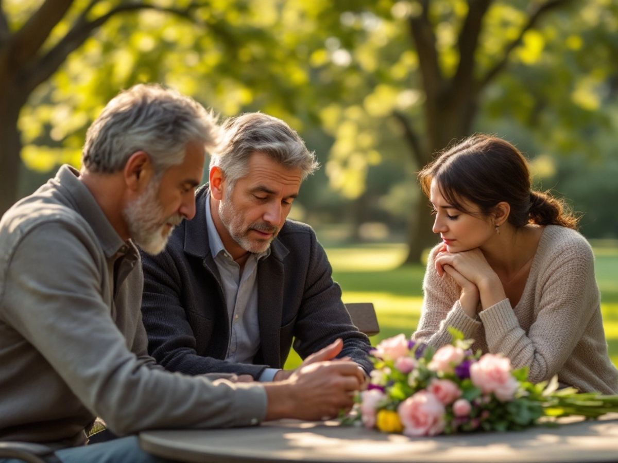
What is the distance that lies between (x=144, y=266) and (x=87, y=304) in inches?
54.0

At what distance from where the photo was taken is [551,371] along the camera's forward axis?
4059 mm

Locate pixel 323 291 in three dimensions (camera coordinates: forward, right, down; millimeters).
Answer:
(4703, 67, 285)

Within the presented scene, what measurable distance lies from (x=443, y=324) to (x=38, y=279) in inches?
81.2

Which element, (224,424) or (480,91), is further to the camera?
(480,91)

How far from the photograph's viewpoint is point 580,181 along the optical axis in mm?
53281

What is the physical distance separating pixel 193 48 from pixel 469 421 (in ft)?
50.9

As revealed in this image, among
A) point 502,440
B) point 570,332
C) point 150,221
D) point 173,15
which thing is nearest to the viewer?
point 502,440

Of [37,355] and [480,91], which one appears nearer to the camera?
[37,355]

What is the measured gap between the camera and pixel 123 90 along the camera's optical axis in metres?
3.47

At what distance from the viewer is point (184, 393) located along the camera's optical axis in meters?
2.88

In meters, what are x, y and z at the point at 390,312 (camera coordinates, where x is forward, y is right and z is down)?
(14.55, 1.19, 1.19)

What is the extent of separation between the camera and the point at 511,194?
4.47m

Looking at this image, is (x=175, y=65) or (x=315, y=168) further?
(x=175, y=65)

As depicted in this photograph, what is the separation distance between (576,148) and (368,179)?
118 feet

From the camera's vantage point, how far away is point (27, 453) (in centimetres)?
281

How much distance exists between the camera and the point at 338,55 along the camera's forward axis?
23.0 m

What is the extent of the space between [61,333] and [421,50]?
20.9m

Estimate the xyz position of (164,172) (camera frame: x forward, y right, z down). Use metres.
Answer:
(3.22, -0.47, -0.19)

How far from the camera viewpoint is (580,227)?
493cm

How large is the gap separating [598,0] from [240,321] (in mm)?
22136

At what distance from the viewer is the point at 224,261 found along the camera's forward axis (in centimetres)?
455

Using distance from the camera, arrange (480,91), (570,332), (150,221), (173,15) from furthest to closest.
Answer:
(480,91) → (173,15) → (570,332) → (150,221)
